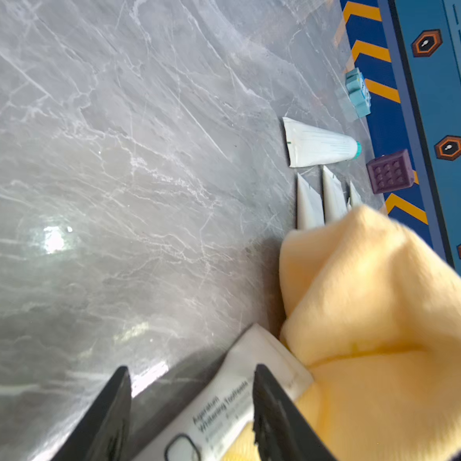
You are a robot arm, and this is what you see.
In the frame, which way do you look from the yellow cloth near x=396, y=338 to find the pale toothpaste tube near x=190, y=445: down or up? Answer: down
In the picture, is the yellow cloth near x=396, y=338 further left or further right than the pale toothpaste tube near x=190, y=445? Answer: right
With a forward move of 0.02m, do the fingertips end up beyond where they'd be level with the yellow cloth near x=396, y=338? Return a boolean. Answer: false
